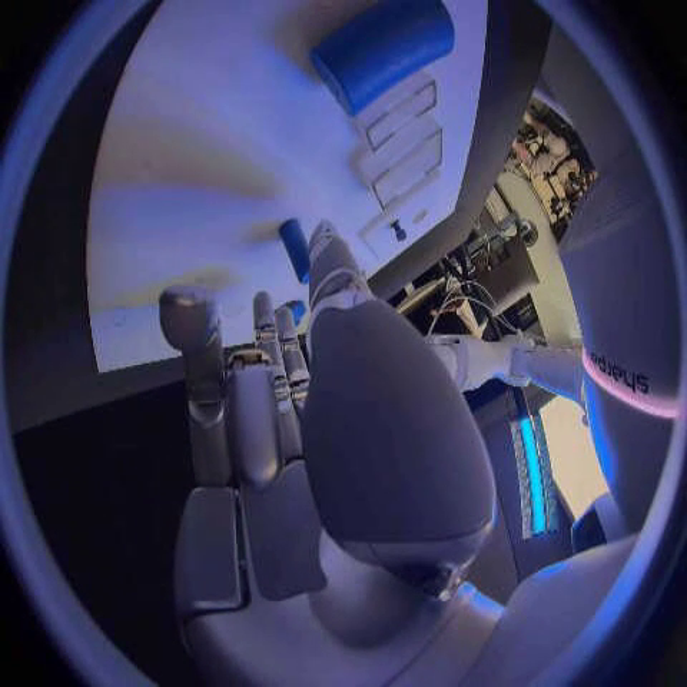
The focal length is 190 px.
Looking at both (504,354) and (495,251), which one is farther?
(495,251)

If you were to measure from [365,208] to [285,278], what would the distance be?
108mm

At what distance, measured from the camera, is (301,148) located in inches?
3.69

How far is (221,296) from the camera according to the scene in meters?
0.168

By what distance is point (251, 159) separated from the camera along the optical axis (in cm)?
8.4

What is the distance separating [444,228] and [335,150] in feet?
1.174

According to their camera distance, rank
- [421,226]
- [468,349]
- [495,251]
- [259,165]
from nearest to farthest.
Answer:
1. [259,165]
2. [421,226]
3. [468,349]
4. [495,251]

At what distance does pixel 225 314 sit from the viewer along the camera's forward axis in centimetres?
19.8

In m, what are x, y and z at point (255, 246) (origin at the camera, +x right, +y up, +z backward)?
(-0.070, 0.064, -0.145)

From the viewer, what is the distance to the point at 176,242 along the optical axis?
92 mm

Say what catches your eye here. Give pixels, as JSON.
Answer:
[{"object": "cylinder", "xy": [384, 49]}]

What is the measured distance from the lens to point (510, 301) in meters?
1.172

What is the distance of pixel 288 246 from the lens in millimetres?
132

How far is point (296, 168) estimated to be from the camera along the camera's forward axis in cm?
10.5

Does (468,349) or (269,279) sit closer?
(269,279)

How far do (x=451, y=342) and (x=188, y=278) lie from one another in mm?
456

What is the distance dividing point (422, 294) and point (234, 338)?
63.38 inches

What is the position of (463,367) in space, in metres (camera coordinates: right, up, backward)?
(0.267, -0.042, -0.363)
